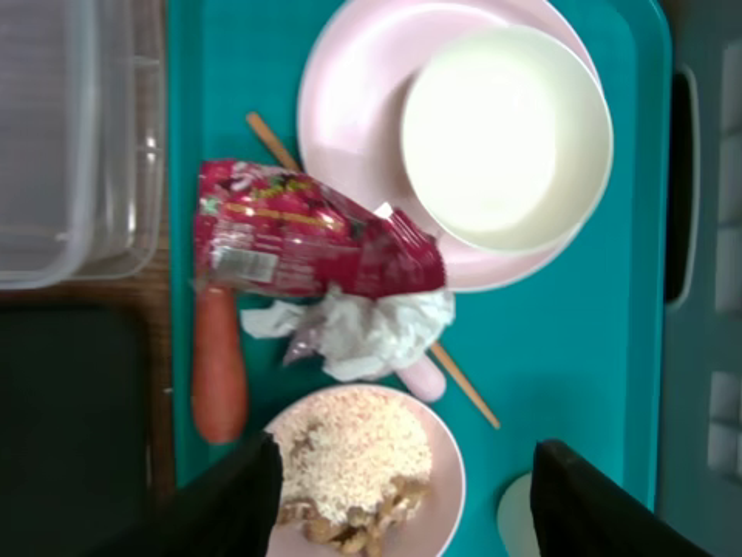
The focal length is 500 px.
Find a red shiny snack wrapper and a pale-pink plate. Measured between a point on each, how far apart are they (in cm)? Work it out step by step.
Red shiny snack wrapper: at (288, 240), depth ≈ 27.0 cm
Pale-pink plate: at (384, 36), depth ≈ 28.4 cm
Gap in the image plane ≈ 12.8 cm
Depth gap = 28.4 - 27.0 = 1.4 cm
Straight-line distance = √(gap in the image plane² + depth gap²) = √(12.8² + 1.4²) = 12.9 cm
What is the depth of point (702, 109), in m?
0.306
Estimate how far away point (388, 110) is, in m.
0.295
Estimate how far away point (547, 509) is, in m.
0.086
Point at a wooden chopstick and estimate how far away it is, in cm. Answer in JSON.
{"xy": [254, 118], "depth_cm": 28.0}
